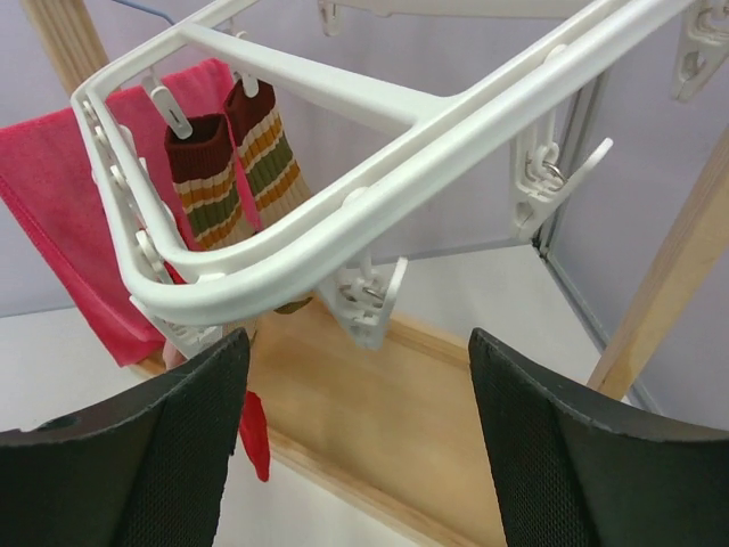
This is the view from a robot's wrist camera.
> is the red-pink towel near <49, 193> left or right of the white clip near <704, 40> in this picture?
left
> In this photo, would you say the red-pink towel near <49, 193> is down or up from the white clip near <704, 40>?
down
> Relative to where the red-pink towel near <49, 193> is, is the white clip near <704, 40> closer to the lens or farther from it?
closer
